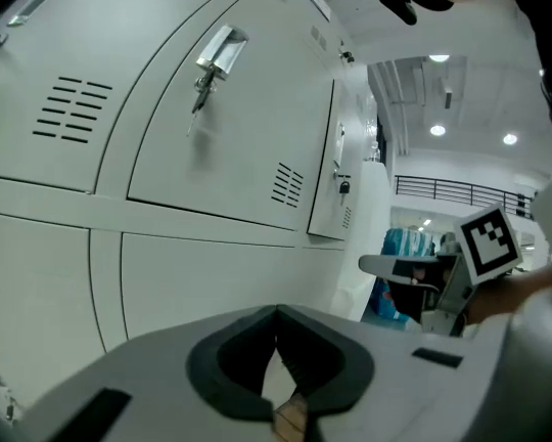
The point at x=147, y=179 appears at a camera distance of 119 mm.
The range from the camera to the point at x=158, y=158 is 124 mm.
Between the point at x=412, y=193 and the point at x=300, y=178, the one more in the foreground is the point at x=300, y=178.
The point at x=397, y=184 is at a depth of 4728 mm.
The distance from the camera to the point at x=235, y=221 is 195 mm.
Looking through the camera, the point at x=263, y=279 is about 242 mm away.
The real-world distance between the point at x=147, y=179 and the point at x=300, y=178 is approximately 230 mm.
